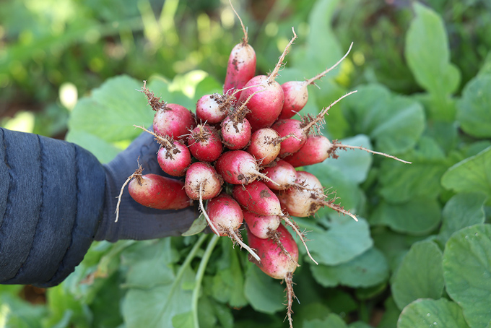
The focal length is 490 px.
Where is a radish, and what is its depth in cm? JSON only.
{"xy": [323, 152], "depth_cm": 41.6}
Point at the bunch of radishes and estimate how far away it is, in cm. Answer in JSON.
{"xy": [244, 160], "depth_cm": 37.9}
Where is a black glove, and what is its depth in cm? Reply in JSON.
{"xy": [133, 210], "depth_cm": 45.1}
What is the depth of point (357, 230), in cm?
54.4
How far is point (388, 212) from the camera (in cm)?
63.1
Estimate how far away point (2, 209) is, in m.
0.378
